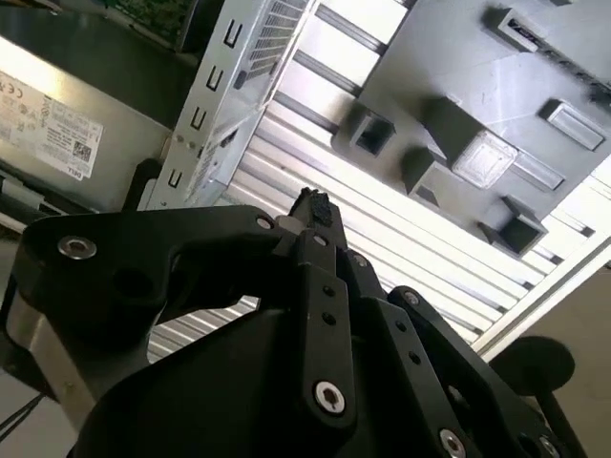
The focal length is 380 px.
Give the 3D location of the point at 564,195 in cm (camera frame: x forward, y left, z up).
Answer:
(34.9, -24.3, 3.1)

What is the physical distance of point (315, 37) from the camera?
12.61 inches

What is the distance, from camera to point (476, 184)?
218mm

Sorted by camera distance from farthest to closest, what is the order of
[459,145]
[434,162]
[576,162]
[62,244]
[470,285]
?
[470,285] → [576,162] → [434,162] → [459,145] → [62,244]

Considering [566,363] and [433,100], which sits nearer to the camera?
[433,100]

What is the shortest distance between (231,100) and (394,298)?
0.465 feet

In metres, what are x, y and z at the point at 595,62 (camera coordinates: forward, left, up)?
(0.297, -0.231, 0.132)

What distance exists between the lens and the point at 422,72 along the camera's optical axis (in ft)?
1.043

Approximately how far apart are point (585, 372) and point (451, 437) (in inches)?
73.39

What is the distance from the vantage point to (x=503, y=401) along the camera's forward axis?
3.30 inches

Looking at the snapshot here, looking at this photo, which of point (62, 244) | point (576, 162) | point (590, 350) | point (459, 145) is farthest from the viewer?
point (590, 350)

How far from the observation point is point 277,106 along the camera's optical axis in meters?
0.351

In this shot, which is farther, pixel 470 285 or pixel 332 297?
pixel 470 285

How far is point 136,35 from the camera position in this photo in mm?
320

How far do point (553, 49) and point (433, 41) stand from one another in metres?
0.089

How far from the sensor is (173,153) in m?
0.201

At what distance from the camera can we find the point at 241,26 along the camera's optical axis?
0.552 feet

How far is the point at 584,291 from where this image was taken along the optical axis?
1.298m

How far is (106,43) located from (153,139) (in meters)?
0.114

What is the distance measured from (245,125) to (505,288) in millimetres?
327

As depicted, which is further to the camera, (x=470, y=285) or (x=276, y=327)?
(x=470, y=285)

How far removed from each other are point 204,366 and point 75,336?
2.3cm

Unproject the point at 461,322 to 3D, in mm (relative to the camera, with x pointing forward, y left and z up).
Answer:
(444, -186, -111)
